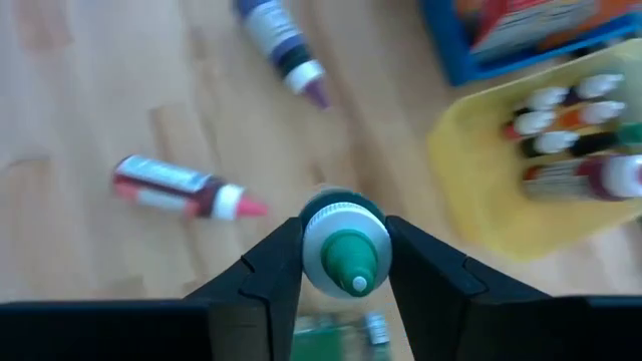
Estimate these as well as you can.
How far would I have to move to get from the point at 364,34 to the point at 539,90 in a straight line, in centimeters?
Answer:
16.1 centimeters.
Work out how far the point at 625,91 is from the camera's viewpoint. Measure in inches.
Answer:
11.1 inches.
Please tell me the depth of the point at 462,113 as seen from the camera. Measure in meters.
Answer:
0.286 meters.
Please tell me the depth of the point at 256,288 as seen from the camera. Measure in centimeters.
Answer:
6.2 centimeters.
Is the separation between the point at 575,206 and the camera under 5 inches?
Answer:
No.
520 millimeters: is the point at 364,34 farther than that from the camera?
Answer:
No.
